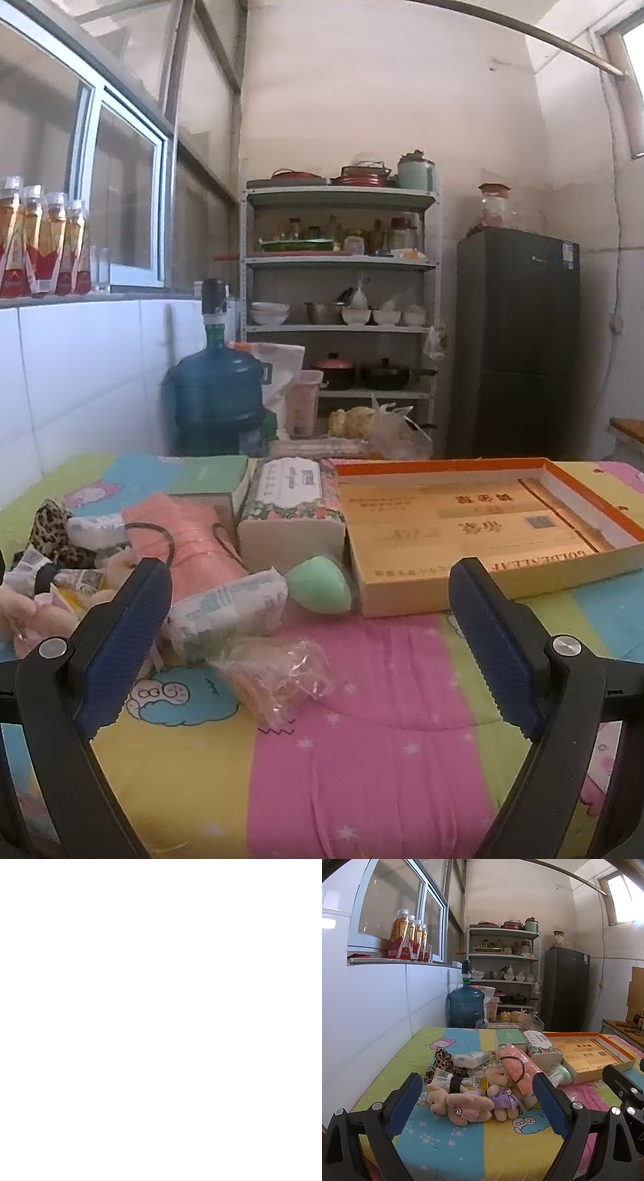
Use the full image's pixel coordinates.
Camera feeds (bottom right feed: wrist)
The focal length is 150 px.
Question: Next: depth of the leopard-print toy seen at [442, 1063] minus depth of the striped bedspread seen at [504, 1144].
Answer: ~5.5 inches

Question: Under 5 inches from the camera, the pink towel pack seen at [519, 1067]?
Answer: Nope

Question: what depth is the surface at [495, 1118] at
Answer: ~8.2 inches

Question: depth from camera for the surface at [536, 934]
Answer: ~70.3 inches

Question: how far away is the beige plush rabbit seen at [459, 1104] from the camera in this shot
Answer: ~7.6 inches

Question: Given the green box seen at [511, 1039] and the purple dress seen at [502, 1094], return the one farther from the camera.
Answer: The green box

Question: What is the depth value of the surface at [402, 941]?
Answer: ~15.2 inches

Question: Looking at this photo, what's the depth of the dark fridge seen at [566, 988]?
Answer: ~70.8 inches

